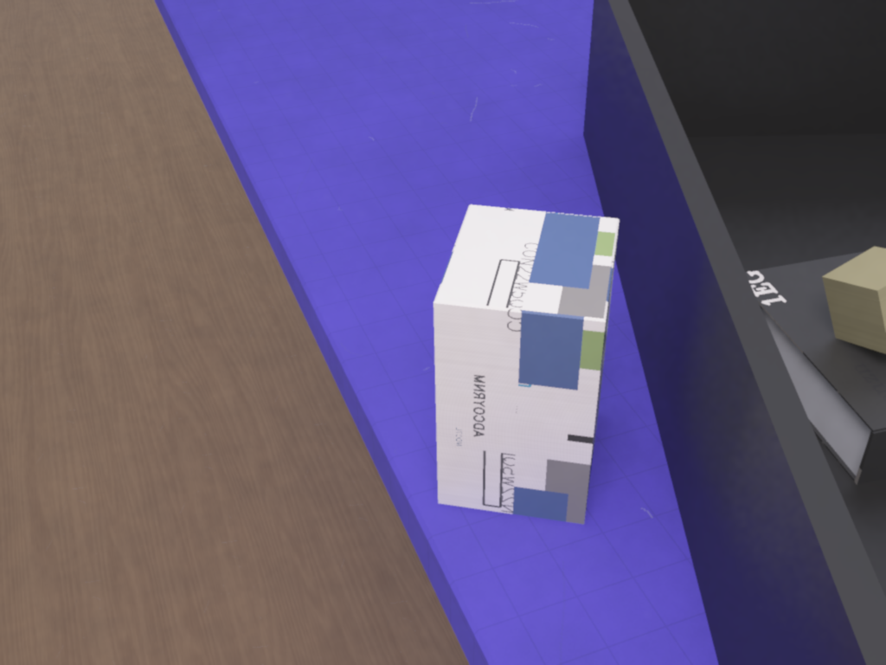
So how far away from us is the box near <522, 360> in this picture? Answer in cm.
39.8

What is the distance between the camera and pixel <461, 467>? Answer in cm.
44.0

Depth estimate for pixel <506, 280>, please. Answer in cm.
40.0

